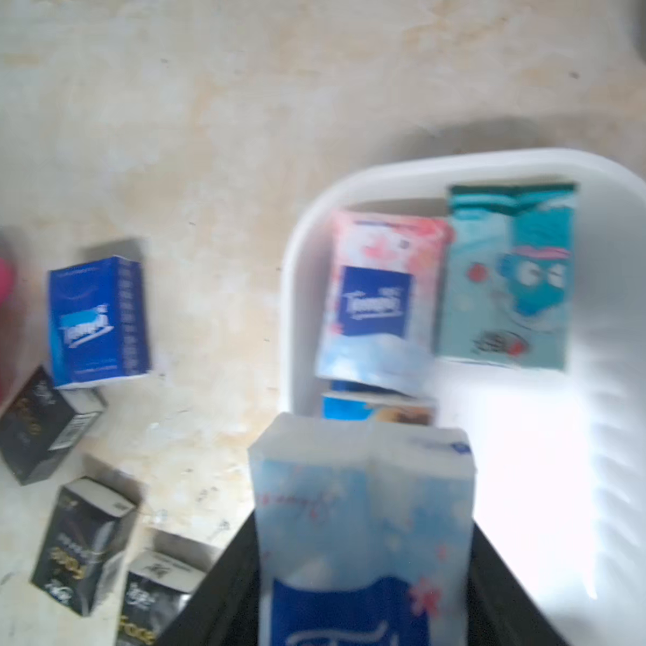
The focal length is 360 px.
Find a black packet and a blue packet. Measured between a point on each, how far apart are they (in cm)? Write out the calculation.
Black packet: at (46, 420), depth ≈ 23.6 cm
Blue packet: at (96, 299), depth ≈ 23.0 cm
Gap across the image ≈ 8.2 cm
Depth gap = 23.6 - 23.0 = 0.6 cm
Straight-line distance = √(gap across the image² + depth gap²) = √(8.2² + 0.6²) = 8.2 cm
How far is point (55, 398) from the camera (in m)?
0.236
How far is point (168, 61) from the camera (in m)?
0.267
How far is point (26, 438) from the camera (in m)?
0.238
